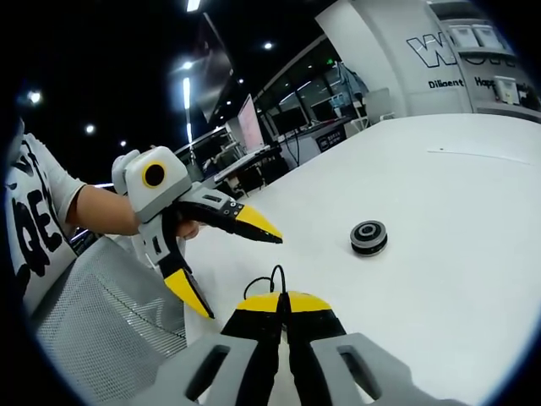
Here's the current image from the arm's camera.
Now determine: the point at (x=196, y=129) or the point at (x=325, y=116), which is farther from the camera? The point at (x=196, y=129)
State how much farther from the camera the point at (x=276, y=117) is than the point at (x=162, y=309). 220.3 cm
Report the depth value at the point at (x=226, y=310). 18.9 cm
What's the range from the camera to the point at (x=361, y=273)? 15.5 cm
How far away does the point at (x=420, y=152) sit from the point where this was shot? 30.3 cm
